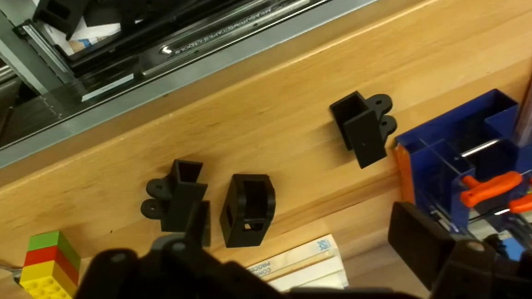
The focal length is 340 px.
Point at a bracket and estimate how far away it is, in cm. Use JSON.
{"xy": [365, 141], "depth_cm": 35.0}
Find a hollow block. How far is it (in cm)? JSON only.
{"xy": [240, 214], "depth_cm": 37.3}
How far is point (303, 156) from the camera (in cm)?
39.6
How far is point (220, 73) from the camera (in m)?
0.33
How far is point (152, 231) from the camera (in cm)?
42.4
